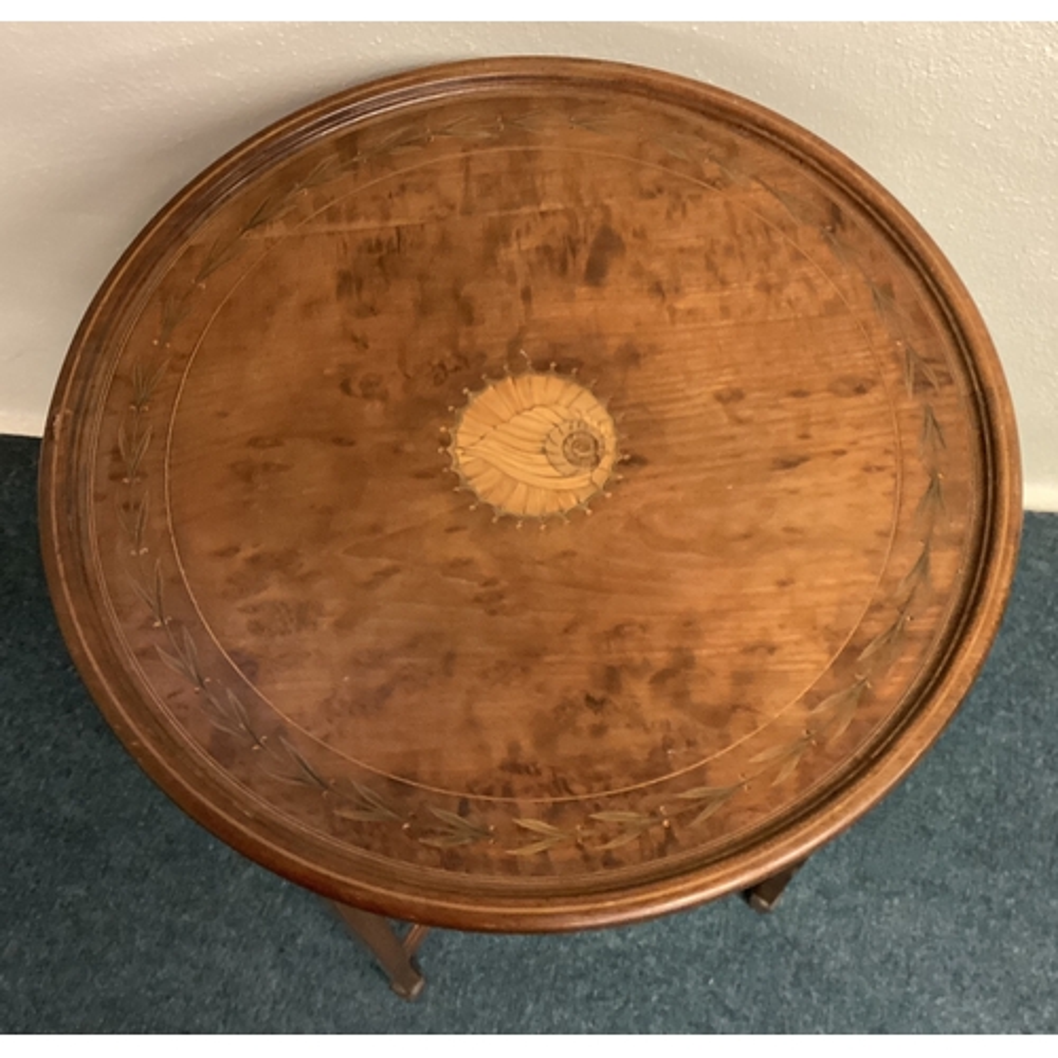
From the lens, point (244, 199) is about 100.3 centimeters away.
Seen from the camera, the oval inlay motif lies at a depth of 96.6 centimeters.
The estimated depth of the wooden table top @ (532, 491) from the camera is 95.9 centimeters.
The camera is separated from point (502, 676) by 92.2 centimeters.
The range from the camera to point (445, 498) is 95.5 centimeters.
